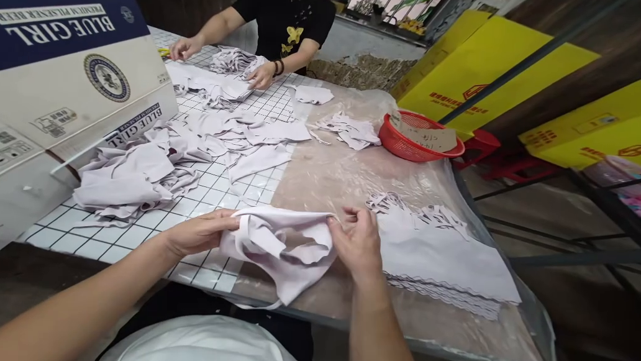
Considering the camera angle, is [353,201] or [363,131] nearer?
[353,201]

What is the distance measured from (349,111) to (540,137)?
6.661 feet

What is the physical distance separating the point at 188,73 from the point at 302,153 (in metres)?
0.563

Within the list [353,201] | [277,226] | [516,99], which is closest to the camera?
[277,226]

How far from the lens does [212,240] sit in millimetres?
252

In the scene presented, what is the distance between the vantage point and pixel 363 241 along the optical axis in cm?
30.4

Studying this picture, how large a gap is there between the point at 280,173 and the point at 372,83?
1874 millimetres

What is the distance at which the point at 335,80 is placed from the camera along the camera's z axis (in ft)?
6.099

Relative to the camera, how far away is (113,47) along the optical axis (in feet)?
1.035

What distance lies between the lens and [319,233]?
1.109 feet

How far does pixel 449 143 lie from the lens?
85.8cm

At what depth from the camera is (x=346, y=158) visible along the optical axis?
2.054 ft

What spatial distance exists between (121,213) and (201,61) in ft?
3.040

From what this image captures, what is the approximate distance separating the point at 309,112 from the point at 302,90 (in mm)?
210

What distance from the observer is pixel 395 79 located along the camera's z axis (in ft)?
6.096

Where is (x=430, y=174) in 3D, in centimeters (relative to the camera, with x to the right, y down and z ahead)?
(38.9, -3.1, 82.1)

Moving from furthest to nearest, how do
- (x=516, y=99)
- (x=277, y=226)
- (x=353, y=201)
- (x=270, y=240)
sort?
(x=516, y=99) → (x=353, y=201) → (x=277, y=226) → (x=270, y=240)

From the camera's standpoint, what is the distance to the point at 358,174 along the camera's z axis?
24.53 inches

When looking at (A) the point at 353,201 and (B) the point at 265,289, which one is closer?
(B) the point at 265,289

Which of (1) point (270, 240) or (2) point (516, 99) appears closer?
(1) point (270, 240)

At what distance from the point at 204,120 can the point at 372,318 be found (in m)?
0.649

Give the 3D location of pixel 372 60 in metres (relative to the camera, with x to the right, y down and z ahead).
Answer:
(0.413, -1.322, 1.732)

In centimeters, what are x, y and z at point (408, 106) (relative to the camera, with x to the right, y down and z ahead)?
(64.6, -75.3, 165.2)
